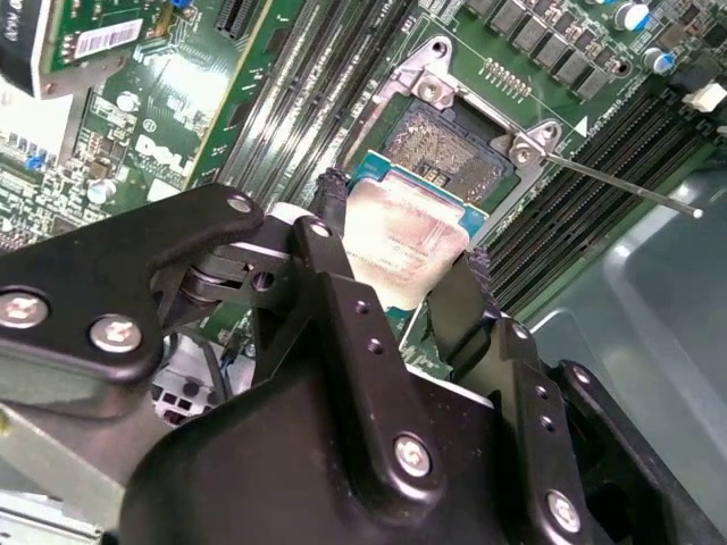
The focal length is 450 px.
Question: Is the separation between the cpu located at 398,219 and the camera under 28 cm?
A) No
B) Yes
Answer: B

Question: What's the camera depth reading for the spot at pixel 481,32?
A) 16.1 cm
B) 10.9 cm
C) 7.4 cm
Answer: A

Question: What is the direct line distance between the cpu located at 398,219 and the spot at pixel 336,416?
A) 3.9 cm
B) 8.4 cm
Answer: B

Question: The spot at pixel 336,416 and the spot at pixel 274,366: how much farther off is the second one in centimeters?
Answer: 2.7 cm.

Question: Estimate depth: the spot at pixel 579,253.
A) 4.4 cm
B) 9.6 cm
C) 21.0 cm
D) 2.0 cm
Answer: C

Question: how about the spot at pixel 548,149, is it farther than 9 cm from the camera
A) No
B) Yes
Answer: B

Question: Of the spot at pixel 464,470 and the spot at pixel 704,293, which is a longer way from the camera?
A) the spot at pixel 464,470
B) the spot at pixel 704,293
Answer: B

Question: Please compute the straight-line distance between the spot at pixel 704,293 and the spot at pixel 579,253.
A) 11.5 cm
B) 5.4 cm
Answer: B

